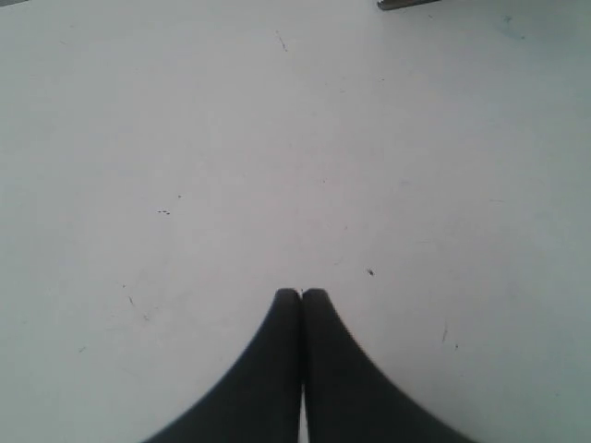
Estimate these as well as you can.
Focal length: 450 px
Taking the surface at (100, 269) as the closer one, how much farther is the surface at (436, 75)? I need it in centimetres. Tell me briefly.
9.5 centimetres, approximately.

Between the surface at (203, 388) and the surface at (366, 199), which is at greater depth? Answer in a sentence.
The surface at (366, 199) is the more distant one.

